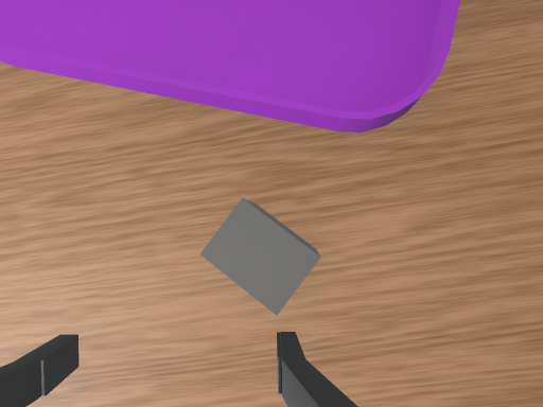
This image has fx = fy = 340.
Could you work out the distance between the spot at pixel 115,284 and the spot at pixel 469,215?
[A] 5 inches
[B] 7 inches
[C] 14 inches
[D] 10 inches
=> [B]
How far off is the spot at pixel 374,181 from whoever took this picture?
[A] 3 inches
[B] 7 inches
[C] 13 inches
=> [B]
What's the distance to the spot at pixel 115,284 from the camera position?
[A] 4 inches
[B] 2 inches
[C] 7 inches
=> [C]
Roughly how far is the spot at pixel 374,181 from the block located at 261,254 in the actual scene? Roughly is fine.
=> 3 inches.
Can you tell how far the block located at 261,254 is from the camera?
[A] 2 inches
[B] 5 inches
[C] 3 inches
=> [B]
